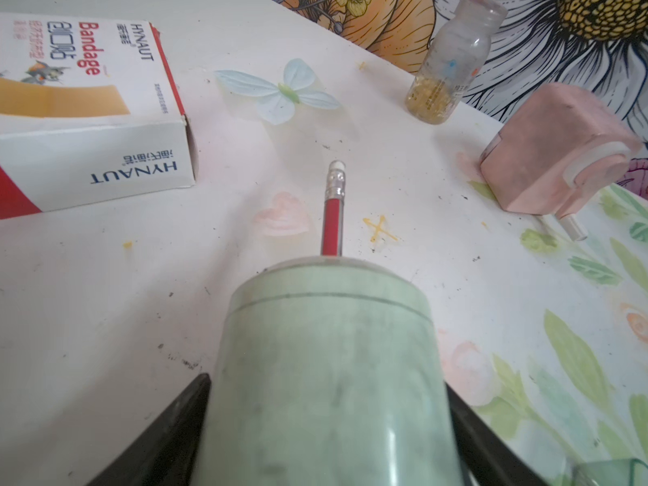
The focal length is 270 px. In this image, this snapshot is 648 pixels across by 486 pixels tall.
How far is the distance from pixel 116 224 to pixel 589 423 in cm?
28.0

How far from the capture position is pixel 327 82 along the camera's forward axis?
28.4 cm

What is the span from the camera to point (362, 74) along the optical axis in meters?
0.314

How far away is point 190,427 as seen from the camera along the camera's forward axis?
72 millimetres

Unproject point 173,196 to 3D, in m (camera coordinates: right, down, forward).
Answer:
(-0.092, -0.027, 0.164)

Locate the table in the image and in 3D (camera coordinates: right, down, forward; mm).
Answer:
(66, 315), at (-113, 30, 119)

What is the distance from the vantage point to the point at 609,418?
161 millimetres

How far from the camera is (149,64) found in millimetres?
155

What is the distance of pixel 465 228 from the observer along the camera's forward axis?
216mm

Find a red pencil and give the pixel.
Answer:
(333, 210)

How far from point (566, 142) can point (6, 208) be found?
33.1 cm

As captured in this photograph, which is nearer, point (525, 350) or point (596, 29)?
point (525, 350)

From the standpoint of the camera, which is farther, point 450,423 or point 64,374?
point 64,374

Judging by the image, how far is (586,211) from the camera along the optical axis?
276mm

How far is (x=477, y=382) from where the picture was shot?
0.498 ft

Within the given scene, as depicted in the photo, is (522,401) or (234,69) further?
(234,69)

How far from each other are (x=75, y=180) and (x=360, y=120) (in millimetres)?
220

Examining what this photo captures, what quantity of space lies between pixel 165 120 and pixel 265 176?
0.229ft

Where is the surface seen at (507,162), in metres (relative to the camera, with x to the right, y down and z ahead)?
(0.155, -0.064, 0.231)
